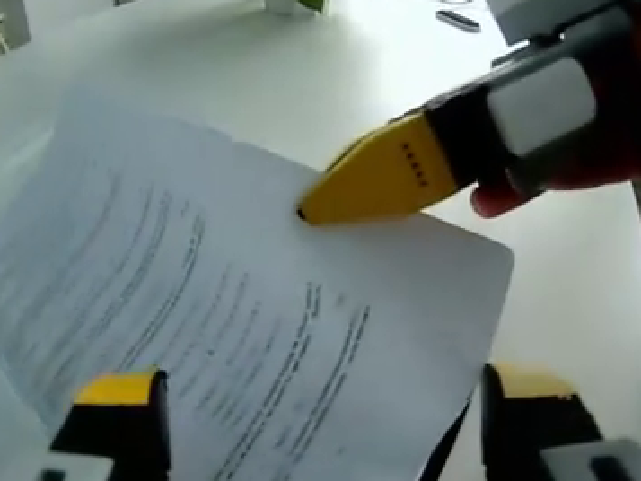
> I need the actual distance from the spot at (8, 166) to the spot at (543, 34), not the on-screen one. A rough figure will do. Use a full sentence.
The estimated distance from the spot at (543, 34) to the spot at (8, 166) is 0.45 metres.
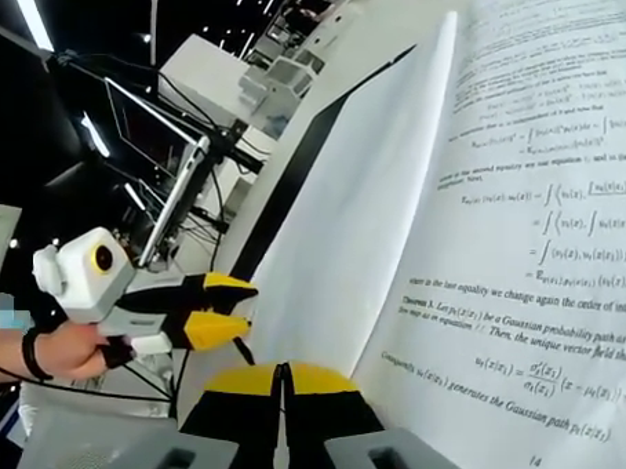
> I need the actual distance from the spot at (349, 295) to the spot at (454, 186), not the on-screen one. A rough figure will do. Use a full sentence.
The estimated distance from the spot at (454, 186) to the spot at (349, 295) is 0.07 metres.
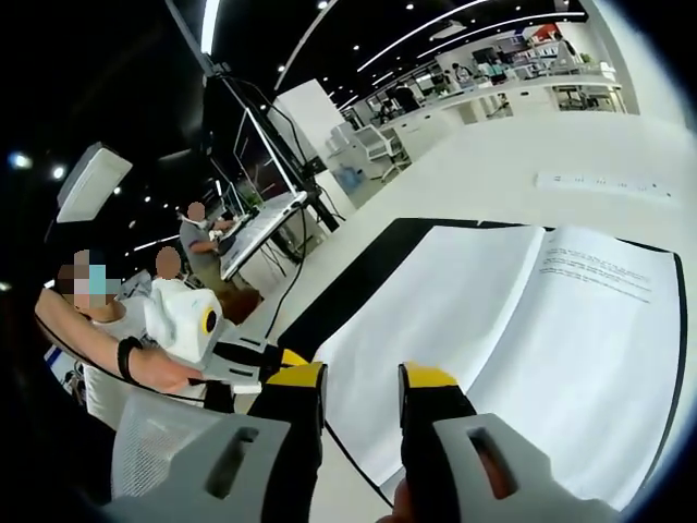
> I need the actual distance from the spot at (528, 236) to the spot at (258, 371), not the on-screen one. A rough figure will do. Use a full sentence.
The estimated distance from the spot at (258, 371) to the spot at (528, 236) is 0.33 metres.
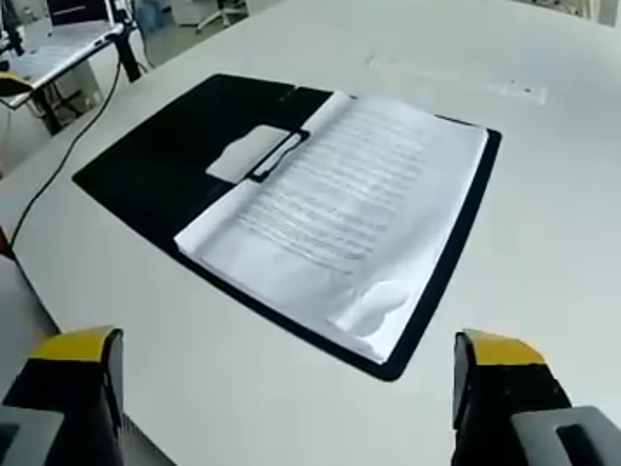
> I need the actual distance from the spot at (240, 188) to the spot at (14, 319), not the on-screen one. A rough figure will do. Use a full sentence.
The estimated distance from the spot at (14, 319) to the spot at (240, 188) is 0.29 metres.
